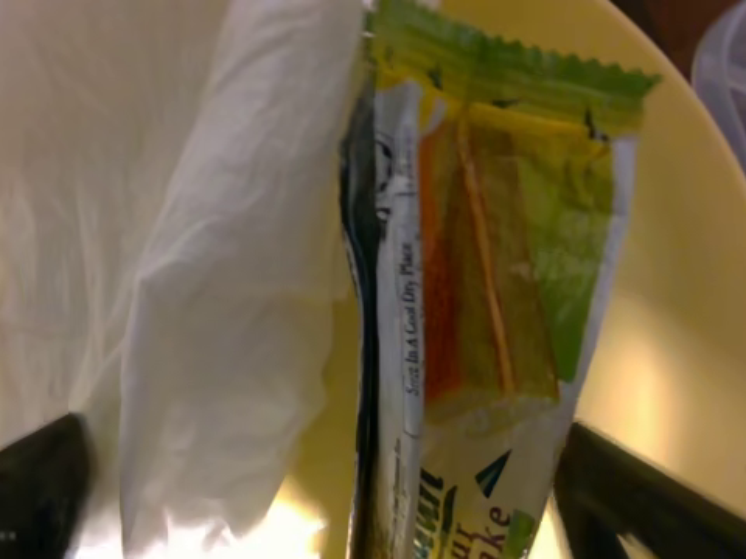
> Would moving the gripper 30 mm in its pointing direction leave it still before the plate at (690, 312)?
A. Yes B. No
B
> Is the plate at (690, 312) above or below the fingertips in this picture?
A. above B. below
A
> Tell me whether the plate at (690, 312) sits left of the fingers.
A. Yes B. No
B
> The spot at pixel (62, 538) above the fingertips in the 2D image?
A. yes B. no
B
